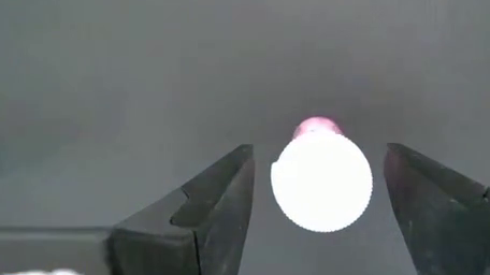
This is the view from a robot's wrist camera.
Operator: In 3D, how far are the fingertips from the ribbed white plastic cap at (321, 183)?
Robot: Around 0.6 inches
